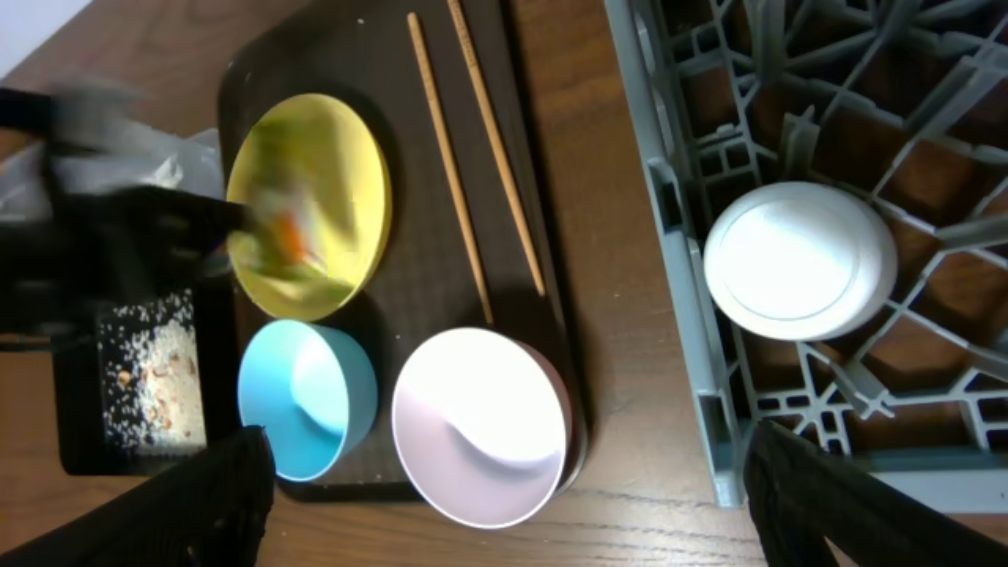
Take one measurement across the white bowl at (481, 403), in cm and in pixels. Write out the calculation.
Physical span ≈ 11.7 cm
Edge pixels: (456, 520), (502, 336)
Apparent span = √((502 - 456)² + (520 - 336)²) = 190 px
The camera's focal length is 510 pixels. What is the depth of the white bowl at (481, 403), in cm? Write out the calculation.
Distance from the camera = focal length · physical span / apparent span = 510 · 11.7 / 190 = 31.4 cm
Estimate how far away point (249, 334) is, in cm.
46.8
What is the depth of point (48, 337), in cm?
27.8
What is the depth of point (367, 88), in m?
0.403
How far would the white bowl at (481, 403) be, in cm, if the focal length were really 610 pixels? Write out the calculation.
Distance from the camera = focal length · physical span / apparent span = 610 · 11.7 / 190 = 37.6 cm
